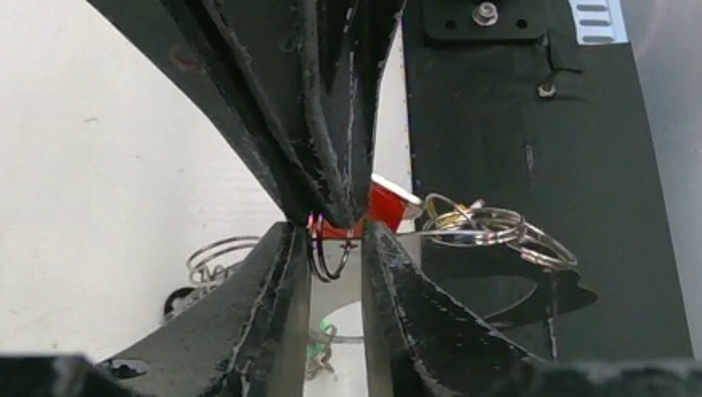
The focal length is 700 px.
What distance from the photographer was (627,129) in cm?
37.3

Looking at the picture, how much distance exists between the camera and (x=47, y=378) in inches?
1.35

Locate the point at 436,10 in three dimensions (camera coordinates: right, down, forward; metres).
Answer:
(0.048, -0.105, 0.385)

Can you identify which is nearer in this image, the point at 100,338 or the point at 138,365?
the point at 138,365

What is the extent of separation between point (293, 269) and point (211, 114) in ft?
0.094

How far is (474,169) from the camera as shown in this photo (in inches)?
14.29

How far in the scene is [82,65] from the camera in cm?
37.2

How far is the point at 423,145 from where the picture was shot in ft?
1.201

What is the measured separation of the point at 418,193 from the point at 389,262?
9.69 inches

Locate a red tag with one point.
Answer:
(389, 203)

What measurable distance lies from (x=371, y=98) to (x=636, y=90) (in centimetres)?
29.3

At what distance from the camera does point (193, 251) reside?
344 millimetres

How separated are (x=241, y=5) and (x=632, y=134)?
1.075 ft

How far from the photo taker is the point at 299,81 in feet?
0.334

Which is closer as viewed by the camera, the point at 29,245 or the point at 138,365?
the point at 138,365

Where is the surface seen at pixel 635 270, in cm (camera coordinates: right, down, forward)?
(14.1, 3.5, 35.0)

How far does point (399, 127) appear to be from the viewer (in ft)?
1.211

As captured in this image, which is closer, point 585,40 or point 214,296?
point 214,296

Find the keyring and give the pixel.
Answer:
(333,257)
